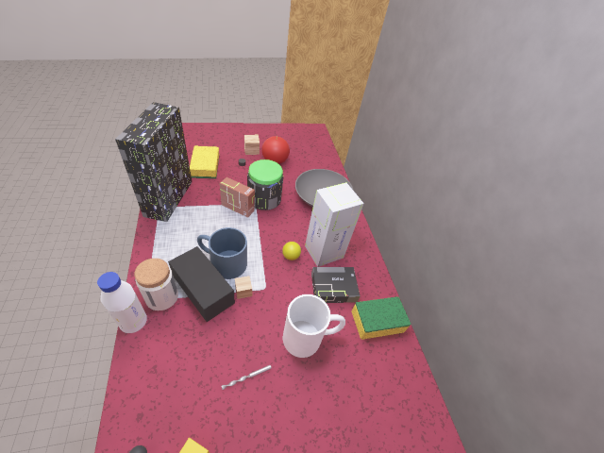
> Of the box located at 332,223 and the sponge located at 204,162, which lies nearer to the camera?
The box
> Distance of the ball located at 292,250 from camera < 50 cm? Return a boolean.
False
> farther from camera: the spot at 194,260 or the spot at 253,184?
The spot at 253,184
